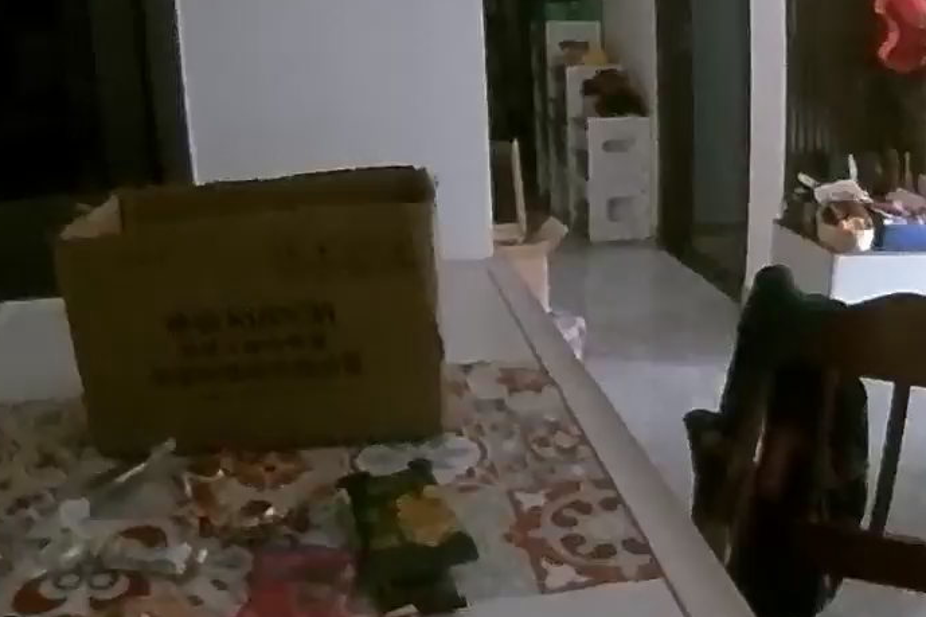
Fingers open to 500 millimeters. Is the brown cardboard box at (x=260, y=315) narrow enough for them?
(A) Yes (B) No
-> A
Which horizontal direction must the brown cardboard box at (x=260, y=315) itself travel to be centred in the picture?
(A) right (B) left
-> A
